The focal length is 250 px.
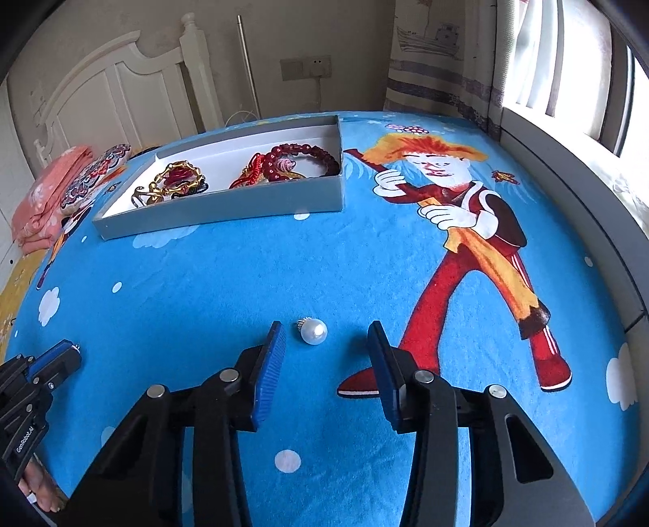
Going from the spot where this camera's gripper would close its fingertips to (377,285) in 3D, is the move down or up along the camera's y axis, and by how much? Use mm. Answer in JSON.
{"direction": "up", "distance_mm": 26}

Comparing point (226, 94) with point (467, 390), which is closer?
point (467, 390)

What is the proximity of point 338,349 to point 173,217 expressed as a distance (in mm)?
187

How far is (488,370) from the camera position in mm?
108

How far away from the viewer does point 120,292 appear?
0.546 ft

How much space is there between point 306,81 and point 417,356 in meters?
0.940

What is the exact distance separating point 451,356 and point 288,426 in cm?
9.2

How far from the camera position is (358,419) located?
0.338 feet

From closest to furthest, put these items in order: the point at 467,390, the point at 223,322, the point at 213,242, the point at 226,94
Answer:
the point at 467,390
the point at 223,322
the point at 213,242
the point at 226,94

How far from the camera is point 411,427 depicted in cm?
6.4

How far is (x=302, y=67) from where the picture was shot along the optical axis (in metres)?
0.674

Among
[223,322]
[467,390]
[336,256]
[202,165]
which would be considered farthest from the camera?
[202,165]

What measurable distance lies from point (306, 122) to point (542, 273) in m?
0.312

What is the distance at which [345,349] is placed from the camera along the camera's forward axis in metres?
0.127

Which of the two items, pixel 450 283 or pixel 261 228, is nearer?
pixel 450 283

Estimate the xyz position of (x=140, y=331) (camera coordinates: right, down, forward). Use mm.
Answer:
(-135, 46, 141)

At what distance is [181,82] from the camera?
0.639 meters

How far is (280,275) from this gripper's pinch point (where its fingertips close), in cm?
5.6

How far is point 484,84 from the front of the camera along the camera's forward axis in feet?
0.873

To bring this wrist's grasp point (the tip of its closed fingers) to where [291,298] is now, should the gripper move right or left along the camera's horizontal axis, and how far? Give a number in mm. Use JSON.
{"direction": "left", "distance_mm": 23}

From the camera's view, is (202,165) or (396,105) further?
(396,105)

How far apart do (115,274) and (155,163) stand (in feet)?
0.732

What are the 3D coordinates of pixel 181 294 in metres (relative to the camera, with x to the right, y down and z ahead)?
(-0.105, 0.020, 0.159)

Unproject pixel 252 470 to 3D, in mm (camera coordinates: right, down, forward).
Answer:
(-36, 98, 88)

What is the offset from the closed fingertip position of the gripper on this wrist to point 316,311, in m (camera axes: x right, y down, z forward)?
(-0.007, -0.011, 0.014)

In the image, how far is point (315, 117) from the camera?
0.283 meters

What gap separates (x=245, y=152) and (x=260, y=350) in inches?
11.38
